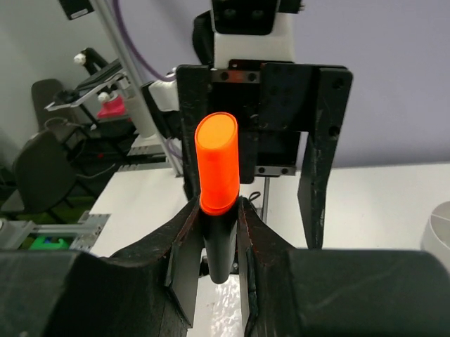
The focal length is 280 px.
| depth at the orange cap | 10.2 cm |
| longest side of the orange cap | 4.3 cm |
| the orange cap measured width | 1.6 cm |
